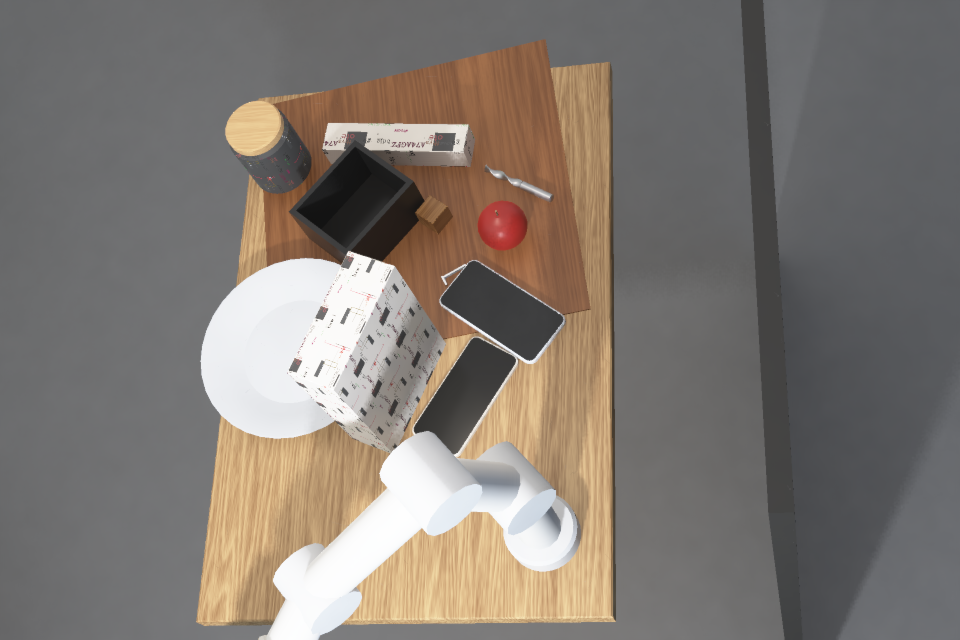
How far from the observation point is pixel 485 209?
167.2 cm

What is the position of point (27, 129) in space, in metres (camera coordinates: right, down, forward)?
(-0.969, -0.408, 2.836)

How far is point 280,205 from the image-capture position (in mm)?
1808

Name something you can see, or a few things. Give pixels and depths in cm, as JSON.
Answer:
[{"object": "block", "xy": [434, 214], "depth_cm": 171.0}, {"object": "jar", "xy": [268, 147], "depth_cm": 171.8}]

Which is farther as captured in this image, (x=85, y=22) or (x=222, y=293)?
(x=85, y=22)

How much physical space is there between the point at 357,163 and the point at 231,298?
243mm

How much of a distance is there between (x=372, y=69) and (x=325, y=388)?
1388 mm

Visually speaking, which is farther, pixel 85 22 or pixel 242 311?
pixel 85 22

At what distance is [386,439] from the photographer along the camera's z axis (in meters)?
1.587

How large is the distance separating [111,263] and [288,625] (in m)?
1.434

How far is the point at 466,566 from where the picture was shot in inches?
60.95

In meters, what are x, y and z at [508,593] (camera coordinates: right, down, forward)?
(0.033, 0.315, 1.524)

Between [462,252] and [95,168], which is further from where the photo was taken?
[95,168]

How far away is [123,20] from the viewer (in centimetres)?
289.8

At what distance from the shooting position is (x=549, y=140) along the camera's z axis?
5.744 ft

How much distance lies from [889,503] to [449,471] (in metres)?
1.148

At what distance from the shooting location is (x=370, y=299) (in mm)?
1453

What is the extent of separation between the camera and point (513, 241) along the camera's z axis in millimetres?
1663
